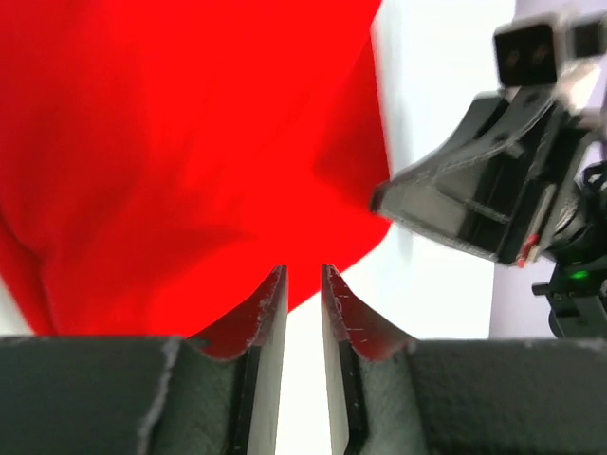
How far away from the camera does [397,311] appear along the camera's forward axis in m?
0.369

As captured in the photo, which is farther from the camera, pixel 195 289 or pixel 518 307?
pixel 518 307

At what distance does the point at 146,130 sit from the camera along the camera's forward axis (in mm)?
149

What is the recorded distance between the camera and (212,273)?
186 mm

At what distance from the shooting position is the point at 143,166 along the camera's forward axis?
15.1cm

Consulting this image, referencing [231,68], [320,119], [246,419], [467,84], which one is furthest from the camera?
[467,84]

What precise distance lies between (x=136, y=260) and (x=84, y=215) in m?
0.029

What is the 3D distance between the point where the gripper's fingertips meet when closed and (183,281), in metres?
0.062

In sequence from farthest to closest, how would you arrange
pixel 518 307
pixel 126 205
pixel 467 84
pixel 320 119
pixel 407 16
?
pixel 518 307
pixel 467 84
pixel 407 16
pixel 320 119
pixel 126 205

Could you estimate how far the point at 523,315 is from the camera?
2.360 ft

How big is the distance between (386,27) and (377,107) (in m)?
0.073

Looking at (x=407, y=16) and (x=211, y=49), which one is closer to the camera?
(x=211, y=49)

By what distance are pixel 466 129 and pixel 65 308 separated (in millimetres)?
223

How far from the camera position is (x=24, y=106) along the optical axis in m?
0.119

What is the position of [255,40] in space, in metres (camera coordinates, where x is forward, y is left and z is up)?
(0.186, 0.026, 0.096)

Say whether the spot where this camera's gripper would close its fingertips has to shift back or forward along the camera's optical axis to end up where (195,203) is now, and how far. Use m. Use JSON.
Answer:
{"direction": "forward", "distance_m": 0.026}

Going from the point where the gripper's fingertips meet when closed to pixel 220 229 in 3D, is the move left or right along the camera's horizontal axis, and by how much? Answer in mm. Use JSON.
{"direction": "left", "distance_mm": 42}

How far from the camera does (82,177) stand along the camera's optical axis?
0.133 metres

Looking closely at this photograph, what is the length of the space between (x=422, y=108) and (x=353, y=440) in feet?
1.099

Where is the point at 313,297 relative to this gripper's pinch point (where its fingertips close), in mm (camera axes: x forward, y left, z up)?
(110, -7, -29)

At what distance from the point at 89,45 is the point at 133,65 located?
16 millimetres

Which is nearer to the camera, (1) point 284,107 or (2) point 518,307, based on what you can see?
(1) point 284,107

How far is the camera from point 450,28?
375 millimetres

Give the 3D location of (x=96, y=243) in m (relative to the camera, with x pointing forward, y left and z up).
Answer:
(0.143, 0.082, -0.005)

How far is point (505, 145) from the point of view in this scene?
0.194 metres

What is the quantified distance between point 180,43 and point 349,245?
0.159 m

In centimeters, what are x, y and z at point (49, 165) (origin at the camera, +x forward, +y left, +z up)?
(12.7, 8.9, 2.3)
